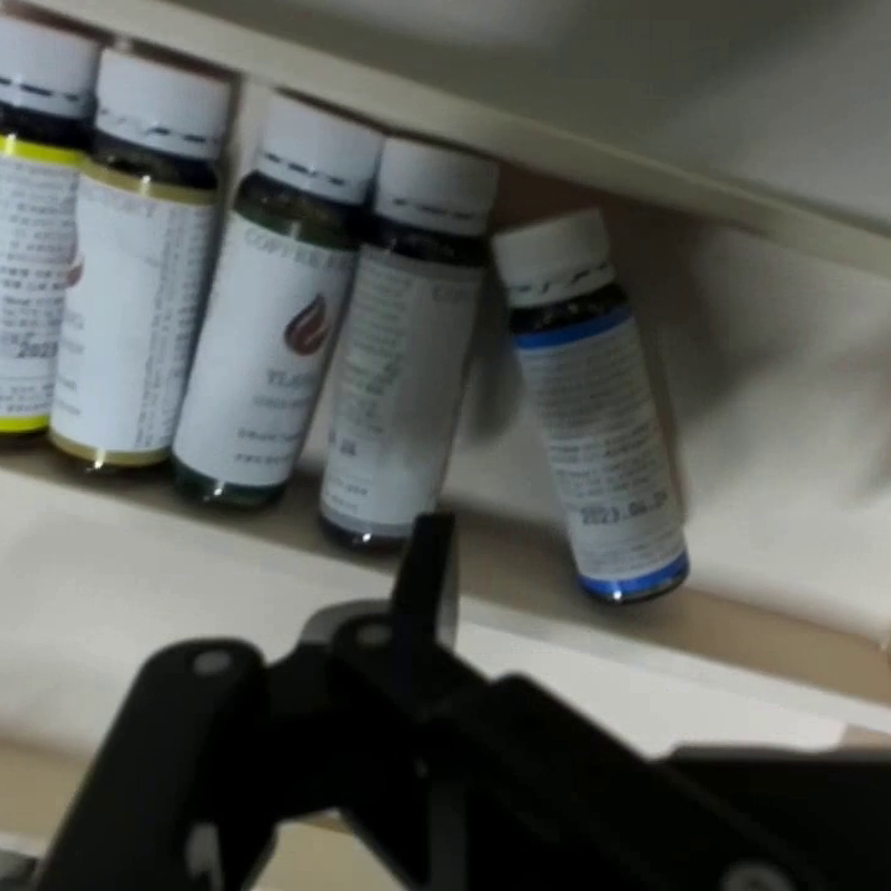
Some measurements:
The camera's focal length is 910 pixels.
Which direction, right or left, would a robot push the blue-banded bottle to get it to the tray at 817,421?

Right

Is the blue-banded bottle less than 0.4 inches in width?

No

